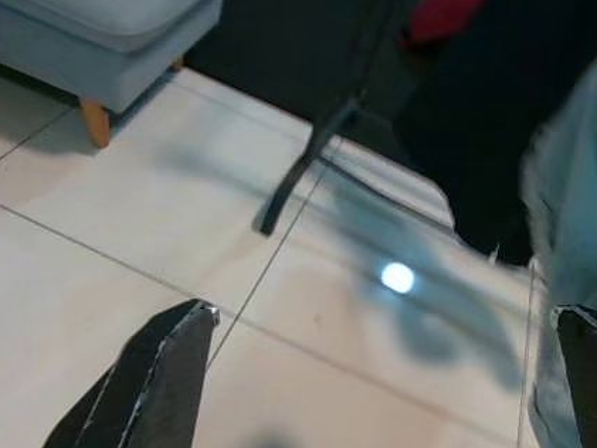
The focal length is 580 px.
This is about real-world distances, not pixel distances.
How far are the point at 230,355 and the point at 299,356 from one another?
11.7 cm

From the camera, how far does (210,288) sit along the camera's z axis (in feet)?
3.335

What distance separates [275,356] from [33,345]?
1.188 feet

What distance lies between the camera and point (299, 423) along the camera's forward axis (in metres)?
0.902

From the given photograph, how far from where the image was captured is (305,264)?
3.633 ft

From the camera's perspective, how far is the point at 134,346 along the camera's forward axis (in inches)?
3.51

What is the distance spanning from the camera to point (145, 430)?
0.253ft

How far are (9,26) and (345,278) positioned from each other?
70.4 centimetres

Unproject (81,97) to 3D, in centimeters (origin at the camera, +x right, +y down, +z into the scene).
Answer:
(-37.8, -22.2, 106.1)

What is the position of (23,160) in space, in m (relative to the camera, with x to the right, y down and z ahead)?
(-0.489, -0.112, 1.084)

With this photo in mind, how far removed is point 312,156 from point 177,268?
32.5 centimetres

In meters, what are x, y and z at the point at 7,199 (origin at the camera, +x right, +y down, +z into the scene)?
(-0.487, -0.041, 1.021)

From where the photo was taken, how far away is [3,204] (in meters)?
1.013

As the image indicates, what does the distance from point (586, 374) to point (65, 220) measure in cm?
103.1

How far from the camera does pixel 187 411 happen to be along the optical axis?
0.095 metres

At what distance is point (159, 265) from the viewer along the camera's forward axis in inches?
39.99

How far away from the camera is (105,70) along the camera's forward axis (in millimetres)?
985

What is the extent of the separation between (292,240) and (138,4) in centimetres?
48.7
